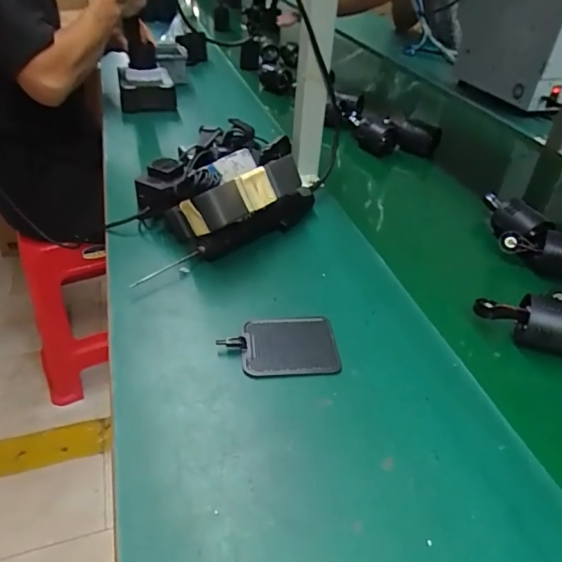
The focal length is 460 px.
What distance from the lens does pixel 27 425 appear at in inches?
50.70

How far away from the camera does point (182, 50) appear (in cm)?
126.0

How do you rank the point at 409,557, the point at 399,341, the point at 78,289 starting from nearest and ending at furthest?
the point at 409,557, the point at 399,341, the point at 78,289

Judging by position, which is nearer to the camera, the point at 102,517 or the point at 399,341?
the point at 399,341

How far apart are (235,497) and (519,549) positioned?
8.44 inches

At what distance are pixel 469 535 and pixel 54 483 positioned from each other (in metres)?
1.075

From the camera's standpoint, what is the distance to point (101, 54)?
3.990 feet

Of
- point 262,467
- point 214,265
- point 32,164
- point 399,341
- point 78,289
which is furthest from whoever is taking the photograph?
point 78,289

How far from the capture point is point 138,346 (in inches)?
18.65

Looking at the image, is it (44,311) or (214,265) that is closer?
(214,265)

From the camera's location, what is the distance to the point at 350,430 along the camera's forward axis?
1.340ft

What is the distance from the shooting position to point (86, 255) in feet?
3.705

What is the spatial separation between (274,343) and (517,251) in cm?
37.7

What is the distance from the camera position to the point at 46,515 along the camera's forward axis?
1.065m

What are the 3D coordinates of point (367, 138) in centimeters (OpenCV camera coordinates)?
(17.5, -29.1, 93.9)

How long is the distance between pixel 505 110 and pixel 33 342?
61.27 inches

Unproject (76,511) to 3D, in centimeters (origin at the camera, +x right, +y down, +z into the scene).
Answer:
(-47.7, 53.8, 107.5)

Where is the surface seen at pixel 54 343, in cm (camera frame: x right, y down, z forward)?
(-62.6, 17.4, 127.3)

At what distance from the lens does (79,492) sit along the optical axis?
1096 millimetres

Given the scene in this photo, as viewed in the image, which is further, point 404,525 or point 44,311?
point 44,311

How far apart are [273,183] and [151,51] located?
2.288 feet

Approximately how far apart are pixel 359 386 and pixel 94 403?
1094 mm

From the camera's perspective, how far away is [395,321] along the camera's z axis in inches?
20.73
